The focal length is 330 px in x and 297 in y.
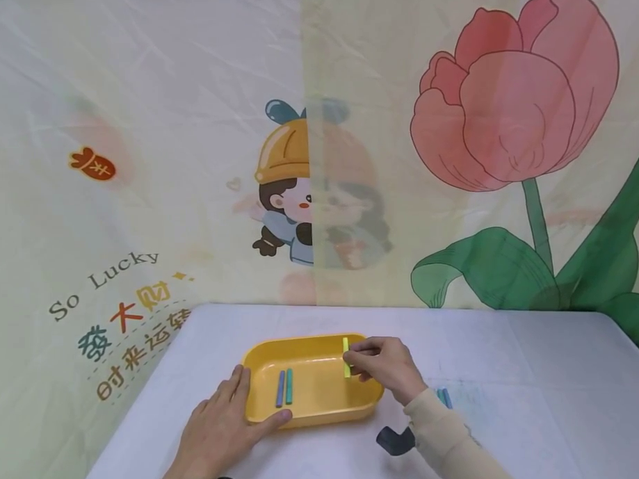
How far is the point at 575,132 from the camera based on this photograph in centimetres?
45.1

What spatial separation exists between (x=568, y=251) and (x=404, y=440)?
0.501 m

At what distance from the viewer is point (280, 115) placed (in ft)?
1.737

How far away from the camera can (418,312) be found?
76.5 centimetres

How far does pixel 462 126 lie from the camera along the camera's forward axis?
0.475m

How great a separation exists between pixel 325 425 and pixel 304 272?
324 mm

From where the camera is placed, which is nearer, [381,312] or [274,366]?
[274,366]

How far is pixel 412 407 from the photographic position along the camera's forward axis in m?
0.407

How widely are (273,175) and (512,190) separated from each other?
42.7 cm

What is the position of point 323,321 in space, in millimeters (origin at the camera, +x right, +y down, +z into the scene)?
(11, 215, 777)

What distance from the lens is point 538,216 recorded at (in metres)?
0.555

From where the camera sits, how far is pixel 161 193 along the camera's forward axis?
2.045 feet

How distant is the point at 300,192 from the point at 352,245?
15.4cm

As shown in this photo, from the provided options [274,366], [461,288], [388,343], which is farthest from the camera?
[461,288]

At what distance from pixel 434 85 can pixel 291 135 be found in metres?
0.233

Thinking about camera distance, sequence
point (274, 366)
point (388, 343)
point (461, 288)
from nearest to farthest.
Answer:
point (388, 343), point (274, 366), point (461, 288)

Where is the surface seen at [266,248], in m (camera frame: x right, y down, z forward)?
(-0.108, 0.022, 0.709)

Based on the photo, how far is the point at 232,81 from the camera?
0.507 m

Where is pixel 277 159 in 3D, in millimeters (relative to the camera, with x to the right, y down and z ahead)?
(-70, -151, 576)

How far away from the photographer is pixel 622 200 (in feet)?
1.693

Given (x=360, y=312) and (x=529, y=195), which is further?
(x=360, y=312)

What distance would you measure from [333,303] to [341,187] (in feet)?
1.129

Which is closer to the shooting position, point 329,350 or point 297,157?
point 297,157
